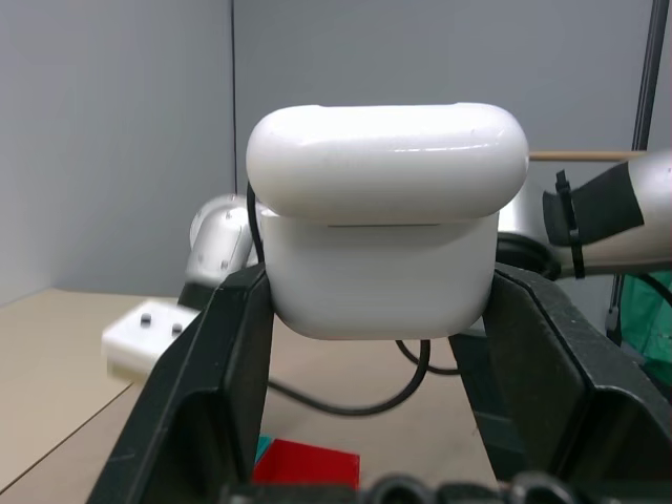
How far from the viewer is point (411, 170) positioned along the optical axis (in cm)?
7.1

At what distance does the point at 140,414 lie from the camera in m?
0.06

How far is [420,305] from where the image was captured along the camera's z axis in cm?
8.8

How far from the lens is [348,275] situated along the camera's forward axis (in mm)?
88

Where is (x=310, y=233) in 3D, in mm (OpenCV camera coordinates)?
(-6, -4, 85)

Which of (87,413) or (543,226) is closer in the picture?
(543,226)

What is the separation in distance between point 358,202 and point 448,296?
0.03 m

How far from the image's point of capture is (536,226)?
0.25 m

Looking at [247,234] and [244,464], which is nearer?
[244,464]

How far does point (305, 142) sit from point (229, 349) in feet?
0.12

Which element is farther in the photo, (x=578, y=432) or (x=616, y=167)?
(x=616, y=167)

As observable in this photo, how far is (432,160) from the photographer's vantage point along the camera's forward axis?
7.1 cm

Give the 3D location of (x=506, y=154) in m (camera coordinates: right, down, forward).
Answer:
(0.029, -0.017, 0.071)

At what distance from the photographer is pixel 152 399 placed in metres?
0.06

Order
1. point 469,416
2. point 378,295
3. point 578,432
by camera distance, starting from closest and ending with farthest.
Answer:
point 578,432
point 378,295
point 469,416

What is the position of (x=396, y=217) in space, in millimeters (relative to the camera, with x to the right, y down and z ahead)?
(11, -7, 78)

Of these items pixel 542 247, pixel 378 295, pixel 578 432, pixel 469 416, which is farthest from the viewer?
pixel 469 416

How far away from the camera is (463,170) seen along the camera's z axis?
0.07 meters

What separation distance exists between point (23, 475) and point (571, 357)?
426mm

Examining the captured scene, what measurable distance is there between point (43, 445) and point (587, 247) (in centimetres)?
46.5

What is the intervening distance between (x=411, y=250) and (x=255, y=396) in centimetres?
4.2

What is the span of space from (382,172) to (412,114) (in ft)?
0.04

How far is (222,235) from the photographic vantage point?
0.997 ft
